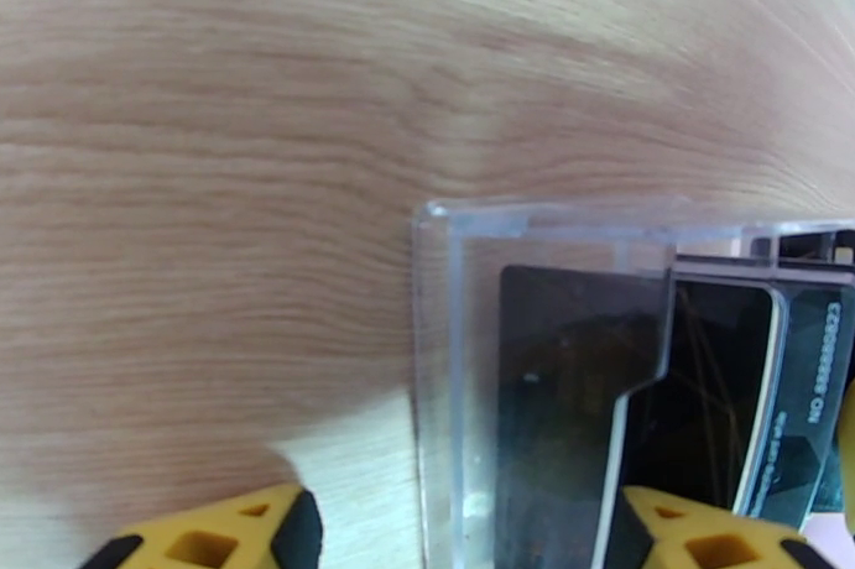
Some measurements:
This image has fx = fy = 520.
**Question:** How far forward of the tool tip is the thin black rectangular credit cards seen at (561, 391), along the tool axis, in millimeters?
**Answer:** 16mm

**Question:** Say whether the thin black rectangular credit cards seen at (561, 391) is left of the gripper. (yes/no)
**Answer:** no

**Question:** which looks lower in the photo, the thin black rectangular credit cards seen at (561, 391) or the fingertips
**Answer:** the fingertips

